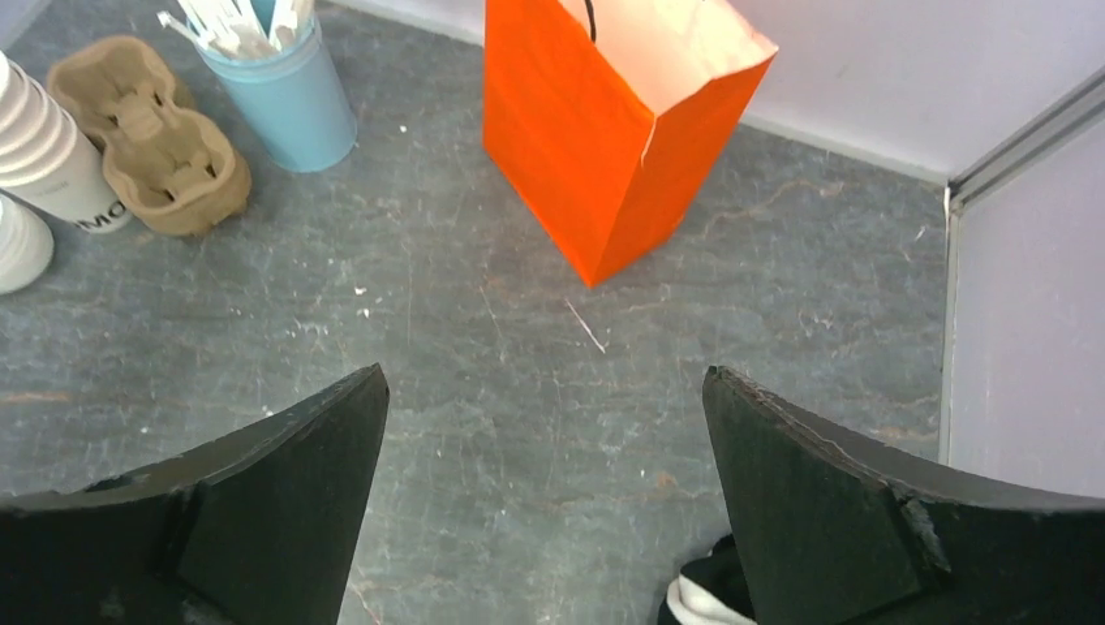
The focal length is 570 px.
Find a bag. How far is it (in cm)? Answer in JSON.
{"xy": [611, 110], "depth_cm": 37.4}
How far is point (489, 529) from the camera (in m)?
0.501
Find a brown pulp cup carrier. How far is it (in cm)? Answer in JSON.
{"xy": [173, 166], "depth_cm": 55.4}
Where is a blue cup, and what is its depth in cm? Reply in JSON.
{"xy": [286, 90], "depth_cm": 50.7}
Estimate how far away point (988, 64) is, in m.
0.557
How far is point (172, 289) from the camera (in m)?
0.557
